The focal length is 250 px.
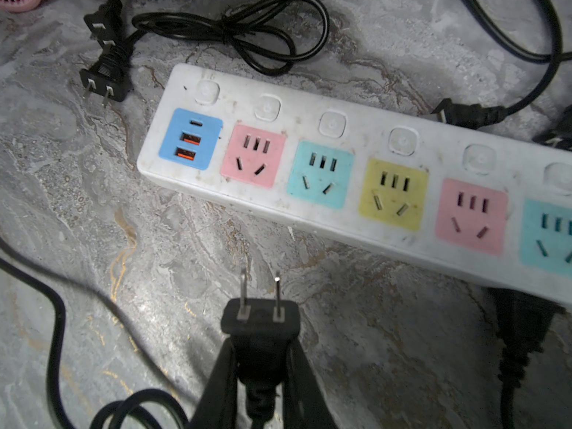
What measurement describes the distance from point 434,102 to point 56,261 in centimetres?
29.8

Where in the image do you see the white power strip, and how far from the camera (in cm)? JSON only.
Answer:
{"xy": [432, 156], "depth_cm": 15.4}

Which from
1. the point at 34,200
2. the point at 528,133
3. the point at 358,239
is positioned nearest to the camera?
the point at 358,239

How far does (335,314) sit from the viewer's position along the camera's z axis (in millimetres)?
163

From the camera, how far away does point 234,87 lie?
0.524ft

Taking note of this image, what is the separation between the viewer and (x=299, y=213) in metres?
0.14

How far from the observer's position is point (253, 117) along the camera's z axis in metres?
0.16

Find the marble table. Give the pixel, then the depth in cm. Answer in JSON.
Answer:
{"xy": [35, 300], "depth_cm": 15.7}

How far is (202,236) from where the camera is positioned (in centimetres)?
16.9

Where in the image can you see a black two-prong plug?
[259, 320]

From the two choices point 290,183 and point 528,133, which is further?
point 528,133

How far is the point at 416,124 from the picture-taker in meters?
0.16

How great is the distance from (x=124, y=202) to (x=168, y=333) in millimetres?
94

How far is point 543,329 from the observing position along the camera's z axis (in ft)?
0.48

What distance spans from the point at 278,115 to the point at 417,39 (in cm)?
14.1

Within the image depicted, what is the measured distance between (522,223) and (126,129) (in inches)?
10.50

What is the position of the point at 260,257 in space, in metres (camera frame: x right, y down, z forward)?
(-0.018, 0.027, 0.168)

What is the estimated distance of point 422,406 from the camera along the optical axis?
6.12 inches

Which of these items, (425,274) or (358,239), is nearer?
(358,239)

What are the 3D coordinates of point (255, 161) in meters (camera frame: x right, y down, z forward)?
(-0.019, -0.030, 0.150)
